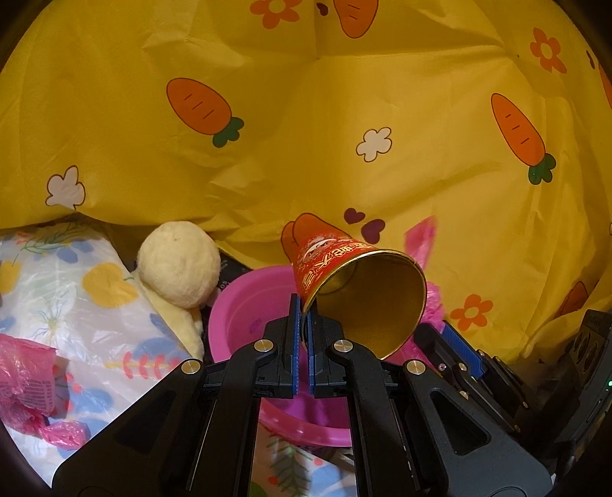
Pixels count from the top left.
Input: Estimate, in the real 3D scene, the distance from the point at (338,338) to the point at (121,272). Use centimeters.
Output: Roughly 29.6 cm
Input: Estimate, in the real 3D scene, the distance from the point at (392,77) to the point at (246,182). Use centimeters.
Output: Roughly 35.5 cm
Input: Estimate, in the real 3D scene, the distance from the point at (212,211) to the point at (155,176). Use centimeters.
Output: Roughly 16.7 cm
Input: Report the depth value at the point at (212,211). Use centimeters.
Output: Roughly 47.7 cm
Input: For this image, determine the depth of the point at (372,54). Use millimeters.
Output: Roughly 308 mm
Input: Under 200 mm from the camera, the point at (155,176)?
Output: Nope
